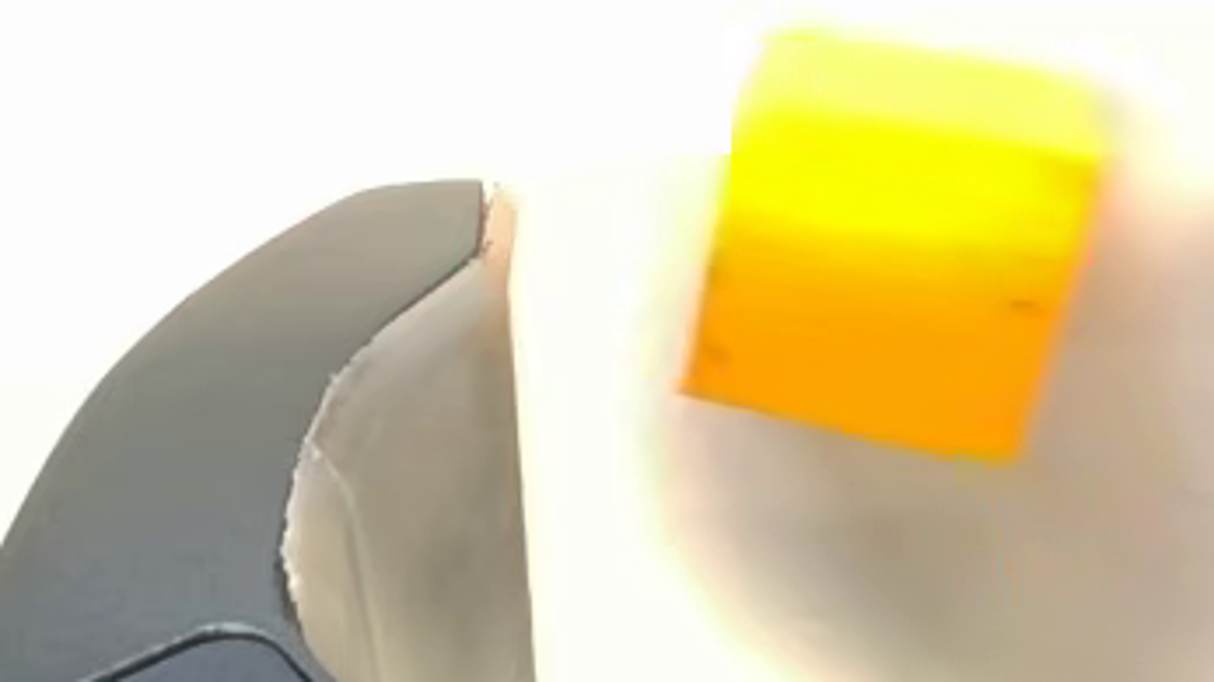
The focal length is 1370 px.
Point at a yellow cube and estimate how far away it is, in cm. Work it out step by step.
Location: (900, 236)
Endpoints: (722, 202), (1077, 282)
Size in pixels = √((1077 − 722)² + (282 − 202)²) = 364 px
Real size ≈ 3.8 cm
Distance from the camera = focal length × real size / size in pixels = 1370 × 3.8 / 364 = 14.3 cm
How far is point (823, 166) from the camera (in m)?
0.146
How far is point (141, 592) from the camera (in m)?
0.076
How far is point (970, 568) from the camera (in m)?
0.202
